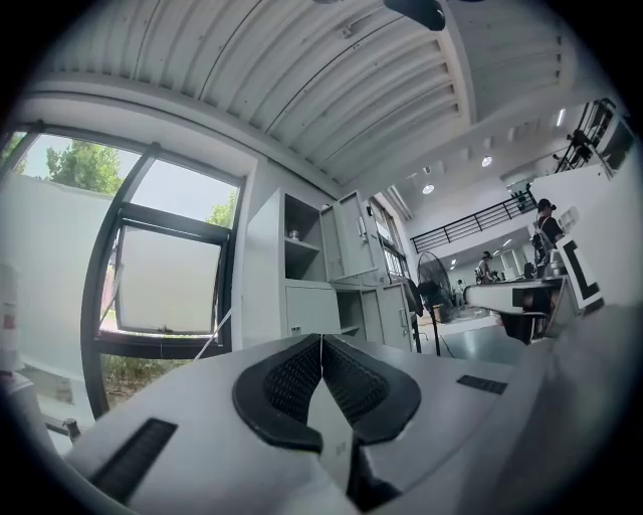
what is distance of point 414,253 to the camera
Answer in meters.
5.85 m.
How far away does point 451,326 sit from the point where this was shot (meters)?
3.18 m.
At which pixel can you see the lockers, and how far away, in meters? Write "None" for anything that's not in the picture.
337,273, 0.72 m
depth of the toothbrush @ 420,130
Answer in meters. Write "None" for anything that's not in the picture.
None
